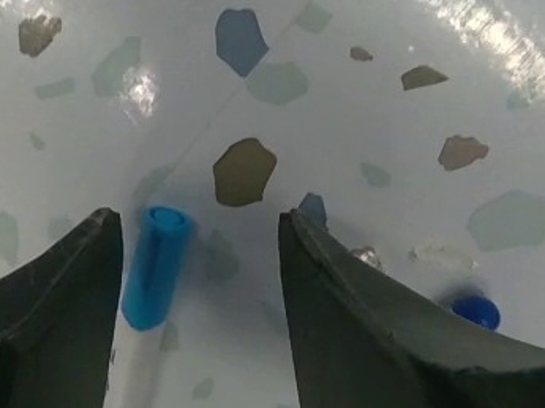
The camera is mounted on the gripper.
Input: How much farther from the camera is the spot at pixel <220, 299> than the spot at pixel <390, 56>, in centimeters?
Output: The spot at pixel <220, 299> is more remote from the camera than the spot at pixel <390, 56> by 2.6cm.
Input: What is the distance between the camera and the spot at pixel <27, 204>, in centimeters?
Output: From the lens, the spot at pixel <27, 204> is about 16.0cm away.
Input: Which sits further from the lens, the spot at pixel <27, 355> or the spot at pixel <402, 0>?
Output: Of the spot at pixel <402, 0> and the spot at pixel <27, 355>, the camera is farther from the spot at pixel <402, 0>.
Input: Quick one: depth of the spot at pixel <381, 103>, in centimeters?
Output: The depth at the spot at pixel <381, 103> is 14.7cm.
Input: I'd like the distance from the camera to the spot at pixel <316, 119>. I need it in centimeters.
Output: The camera is separated from the spot at pixel <316, 119> by 14.9cm.
